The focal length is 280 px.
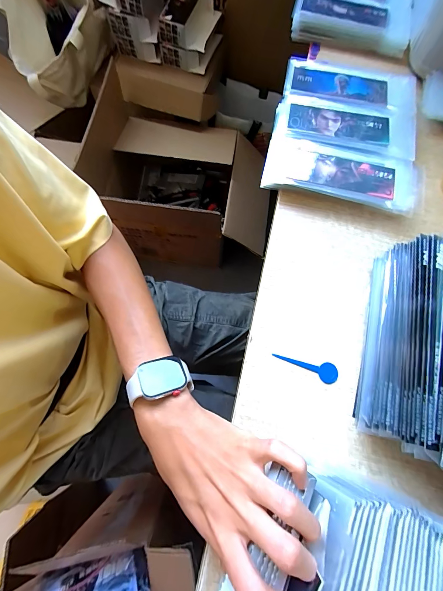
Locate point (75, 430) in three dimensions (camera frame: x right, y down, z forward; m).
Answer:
(-0.212, 0.196, 0.405)

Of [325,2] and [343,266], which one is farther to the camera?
[325,2]

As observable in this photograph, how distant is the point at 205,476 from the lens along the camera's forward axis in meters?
0.219

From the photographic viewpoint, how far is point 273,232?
14.48 inches

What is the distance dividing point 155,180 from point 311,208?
1.008 meters

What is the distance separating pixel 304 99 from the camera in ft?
1.283

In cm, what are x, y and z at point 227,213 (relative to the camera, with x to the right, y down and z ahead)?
(2.0, -26.7, 90.8)

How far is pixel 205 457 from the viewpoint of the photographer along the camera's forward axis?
22.7 cm

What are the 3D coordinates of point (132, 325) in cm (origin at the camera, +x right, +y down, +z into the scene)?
(-9.1, 3.0, 28.6)

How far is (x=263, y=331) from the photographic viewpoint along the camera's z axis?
12.95 inches

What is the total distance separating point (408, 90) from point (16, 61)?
4.128 feet

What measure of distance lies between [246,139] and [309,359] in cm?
98.7

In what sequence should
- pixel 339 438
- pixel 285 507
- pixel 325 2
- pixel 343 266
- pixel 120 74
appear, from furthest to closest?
pixel 120 74 > pixel 325 2 > pixel 343 266 > pixel 339 438 > pixel 285 507

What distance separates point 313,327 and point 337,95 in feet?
1.066

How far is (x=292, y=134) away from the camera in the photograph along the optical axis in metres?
0.379

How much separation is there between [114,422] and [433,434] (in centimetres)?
41.6

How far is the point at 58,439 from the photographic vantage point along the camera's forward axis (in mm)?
400

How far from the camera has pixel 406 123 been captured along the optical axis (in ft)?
1.217

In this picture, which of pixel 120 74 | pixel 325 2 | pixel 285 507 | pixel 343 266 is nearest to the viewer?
pixel 285 507

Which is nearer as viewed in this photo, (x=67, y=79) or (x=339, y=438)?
(x=339, y=438)

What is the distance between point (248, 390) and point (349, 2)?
59.2 cm

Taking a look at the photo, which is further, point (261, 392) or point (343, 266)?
point (343, 266)

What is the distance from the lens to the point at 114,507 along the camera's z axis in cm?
68.5
